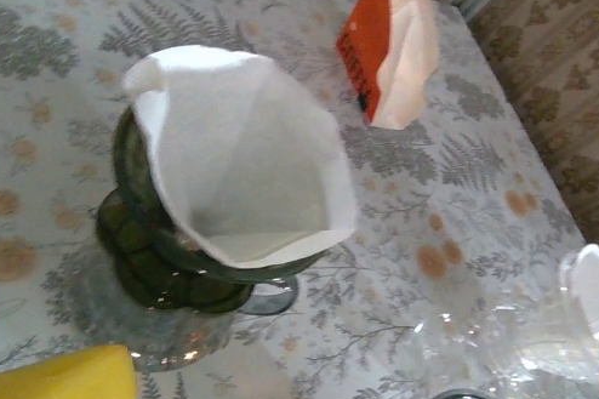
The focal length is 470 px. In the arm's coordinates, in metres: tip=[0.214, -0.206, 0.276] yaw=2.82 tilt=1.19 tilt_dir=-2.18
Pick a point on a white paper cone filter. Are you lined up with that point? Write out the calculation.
White paper cone filter: at (240, 161)
Where the gripper would land if lowered straight down: below the picture
Gap right in the picture ~ 0.000 m
Gap up in the picture ~ 0.134 m
Picture right, in the arm's axes = (cos(yaw), sin(yaw)) = (cos(2.82), sin(2.82)) = (-0.949, 0.316)
Picture up, in the arm's axes = (-sin(yaw), cos(yaw)) = (-0.316, -0.949)
Move = gap right * picture right + gap up * picture up = 0.000 * (-0.949, 0.316) + 0.134 * (-0.316, -0.949) = (-0.042, -0.127) m
Target = tip + move = (0.214, -0.206) + (-0.042, -0.127) = (0.172, -0.333) m
Distance to move = sqrt((-0.042)**2 + (-0.127)**2) = 0.134 m
Lined up (within 0.02 m)? 0.134 >= 0.02, so no
